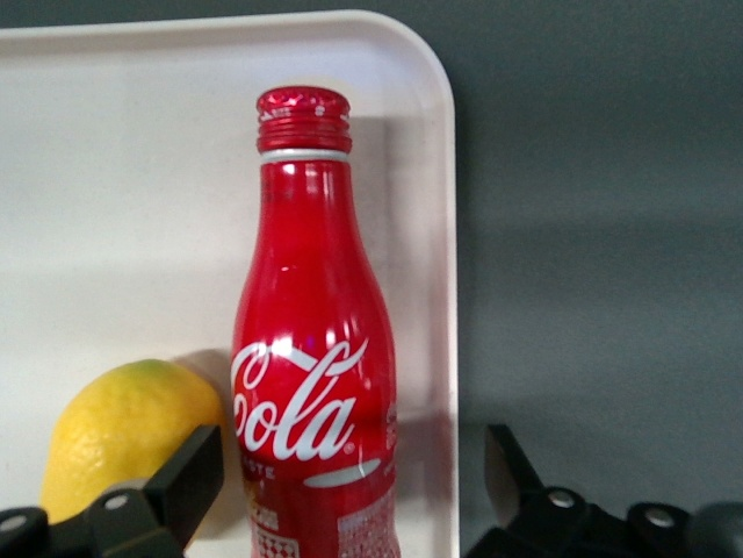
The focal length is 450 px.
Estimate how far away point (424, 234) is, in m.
0.170
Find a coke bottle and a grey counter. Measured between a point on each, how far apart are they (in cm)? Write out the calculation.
Coke bottle: pixel (312, 384), depth ≈ 12.3 cm
Grey counter: pixel (604, 231), depth ≈ 16.7 cm
Difference in the image plane ≈ 11.3 cm
Depth difference = 16.7 − 12.3 = 4.4 cm
Total distance = √(difference in the image plane² + depth difference²) = √(11.3² + 4.4²) = 12.1 cm
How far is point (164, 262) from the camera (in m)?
0.175
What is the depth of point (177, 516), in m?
0.110
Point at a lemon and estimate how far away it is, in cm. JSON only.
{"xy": [122, 442], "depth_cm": 13.3}
